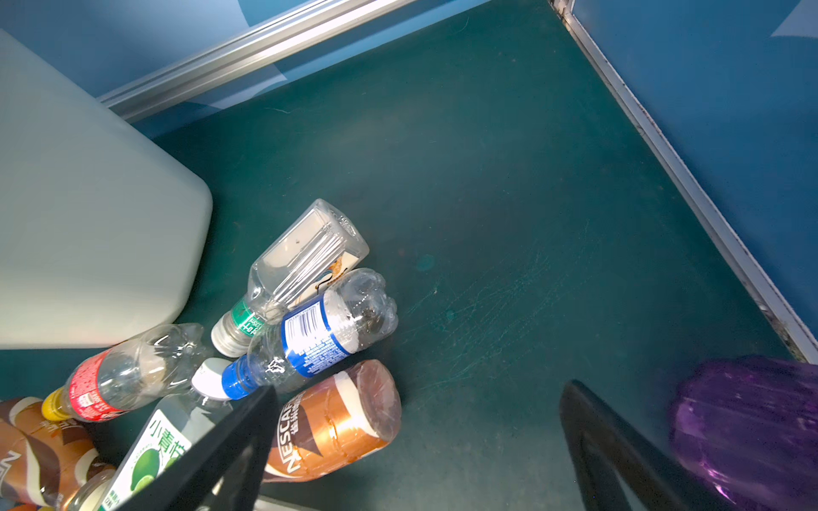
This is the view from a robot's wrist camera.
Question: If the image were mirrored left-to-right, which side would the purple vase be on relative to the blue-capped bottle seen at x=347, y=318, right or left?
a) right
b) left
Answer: b) left

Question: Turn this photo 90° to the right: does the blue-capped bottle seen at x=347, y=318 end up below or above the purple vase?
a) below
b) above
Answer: b) above

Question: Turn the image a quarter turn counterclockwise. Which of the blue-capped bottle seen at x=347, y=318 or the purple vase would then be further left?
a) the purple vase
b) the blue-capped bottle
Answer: b) the blue-capped bottle

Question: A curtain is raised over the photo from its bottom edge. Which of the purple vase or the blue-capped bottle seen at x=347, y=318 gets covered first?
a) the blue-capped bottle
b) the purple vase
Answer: b) the purple vase

